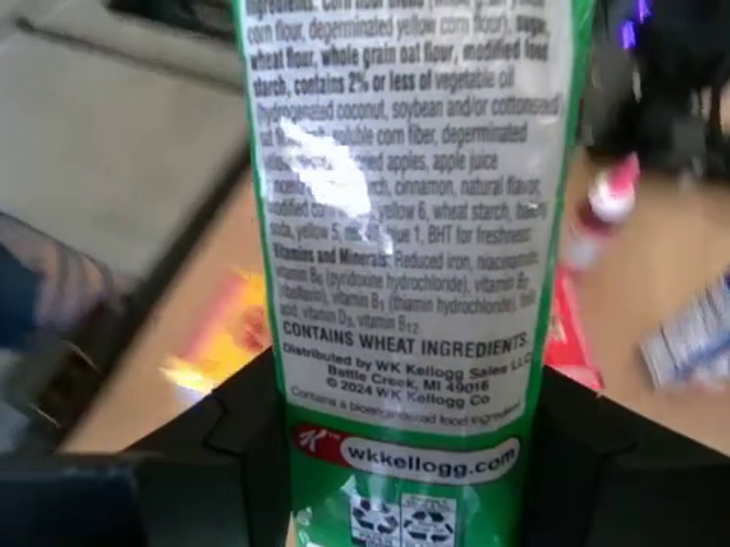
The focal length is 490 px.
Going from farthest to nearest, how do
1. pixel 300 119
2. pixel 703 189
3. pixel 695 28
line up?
pixel 703 189 → pixel 695 28 → pixel 300 119

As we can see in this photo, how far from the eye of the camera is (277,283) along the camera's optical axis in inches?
2.81

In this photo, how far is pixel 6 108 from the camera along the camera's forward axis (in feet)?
5.508

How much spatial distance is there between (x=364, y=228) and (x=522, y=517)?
55 millimetres

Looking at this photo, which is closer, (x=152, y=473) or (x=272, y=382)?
(x=152, y=473)

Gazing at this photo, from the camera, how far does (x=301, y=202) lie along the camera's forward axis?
0.065 metres

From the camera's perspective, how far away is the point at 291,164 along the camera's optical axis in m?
0.064

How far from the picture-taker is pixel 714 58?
421mm

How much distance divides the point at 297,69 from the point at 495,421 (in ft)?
0.179

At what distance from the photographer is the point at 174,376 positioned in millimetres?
231

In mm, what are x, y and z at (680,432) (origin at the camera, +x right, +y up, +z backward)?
(229, -116, -367)

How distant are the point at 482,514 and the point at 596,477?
2.1cm

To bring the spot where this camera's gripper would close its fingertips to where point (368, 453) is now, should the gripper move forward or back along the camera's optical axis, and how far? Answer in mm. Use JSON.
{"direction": "back", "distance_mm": 35}

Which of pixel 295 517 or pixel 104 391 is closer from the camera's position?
pixel 295 517

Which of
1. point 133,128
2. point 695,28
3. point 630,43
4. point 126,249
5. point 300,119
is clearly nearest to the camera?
point 300,119

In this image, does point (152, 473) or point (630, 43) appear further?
point (630, 43)

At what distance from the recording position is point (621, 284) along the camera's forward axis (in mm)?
437

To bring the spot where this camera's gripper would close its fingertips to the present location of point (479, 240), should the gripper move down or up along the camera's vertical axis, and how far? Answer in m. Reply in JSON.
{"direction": "up", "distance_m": 0.022}

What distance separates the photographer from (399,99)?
5.8 centimetres

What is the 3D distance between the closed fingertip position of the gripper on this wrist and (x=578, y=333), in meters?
0.181

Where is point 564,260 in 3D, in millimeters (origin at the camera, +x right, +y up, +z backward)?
(166, 11, -418)

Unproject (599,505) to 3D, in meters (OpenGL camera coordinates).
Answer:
(0.029, -0.028, -0.061)

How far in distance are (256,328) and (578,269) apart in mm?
295

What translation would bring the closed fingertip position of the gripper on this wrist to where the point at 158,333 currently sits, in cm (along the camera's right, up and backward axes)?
(-16.6, -2.9, -26.7)

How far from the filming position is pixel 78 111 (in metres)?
1.699

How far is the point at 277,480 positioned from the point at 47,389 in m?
0.288

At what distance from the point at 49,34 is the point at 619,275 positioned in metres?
2.351
